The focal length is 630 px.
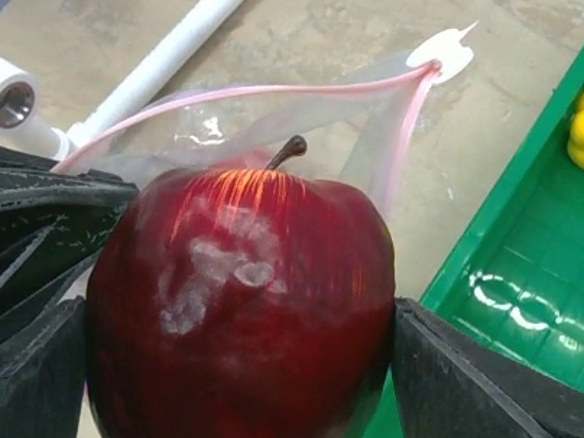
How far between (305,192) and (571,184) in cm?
34.9

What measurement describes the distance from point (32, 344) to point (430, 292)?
0.895 feet

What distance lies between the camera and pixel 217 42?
506mm

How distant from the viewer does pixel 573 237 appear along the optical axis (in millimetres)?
417

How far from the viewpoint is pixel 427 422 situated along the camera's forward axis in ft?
0.400

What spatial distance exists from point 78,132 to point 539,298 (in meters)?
0.334

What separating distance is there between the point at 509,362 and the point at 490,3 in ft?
1.471

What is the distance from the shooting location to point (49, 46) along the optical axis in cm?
52.3

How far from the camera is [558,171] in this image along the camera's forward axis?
433 mm

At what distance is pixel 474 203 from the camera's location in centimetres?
43.6

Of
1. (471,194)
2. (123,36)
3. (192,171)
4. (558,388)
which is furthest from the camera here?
(123,36)

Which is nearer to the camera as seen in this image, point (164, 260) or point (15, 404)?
point (15, 404)

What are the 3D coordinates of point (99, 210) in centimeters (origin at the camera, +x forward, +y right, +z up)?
(16.6, -5.2, 0.2)

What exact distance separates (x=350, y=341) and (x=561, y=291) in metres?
0.320

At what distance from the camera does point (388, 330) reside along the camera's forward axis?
139mm

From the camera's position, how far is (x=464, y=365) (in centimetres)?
10.3

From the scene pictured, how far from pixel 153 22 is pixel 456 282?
33.1cm

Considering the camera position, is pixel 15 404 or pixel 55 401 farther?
pixel 55 401

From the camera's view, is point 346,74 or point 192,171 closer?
point 192,171

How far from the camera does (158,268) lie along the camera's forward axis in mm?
123

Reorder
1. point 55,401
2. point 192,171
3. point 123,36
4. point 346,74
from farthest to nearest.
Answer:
point 123,36, point 346,74, point 192,171, point 55,401

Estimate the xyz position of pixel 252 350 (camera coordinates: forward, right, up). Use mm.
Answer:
(118, -8, -25)

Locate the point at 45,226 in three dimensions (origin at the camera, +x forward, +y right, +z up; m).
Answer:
(0.152, -0.061, -0.002)
